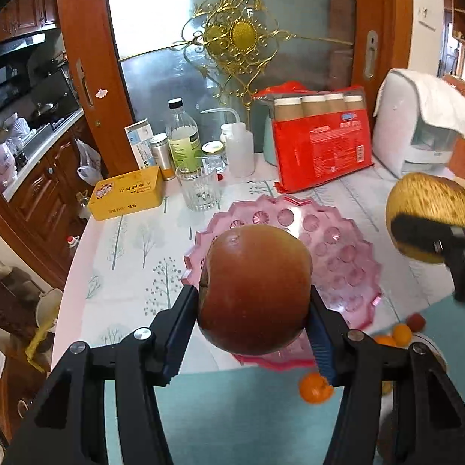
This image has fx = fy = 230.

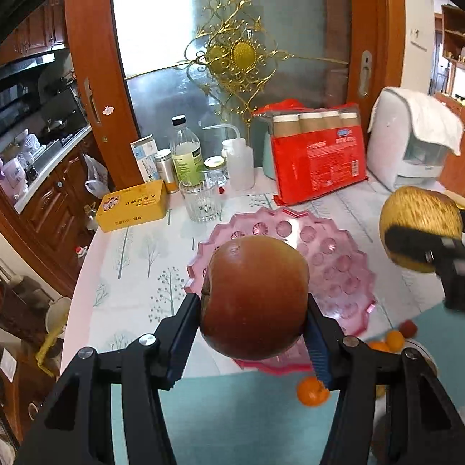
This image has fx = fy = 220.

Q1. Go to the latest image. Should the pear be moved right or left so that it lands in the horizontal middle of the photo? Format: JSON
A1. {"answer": "left"}

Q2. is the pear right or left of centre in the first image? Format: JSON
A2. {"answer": "right"}

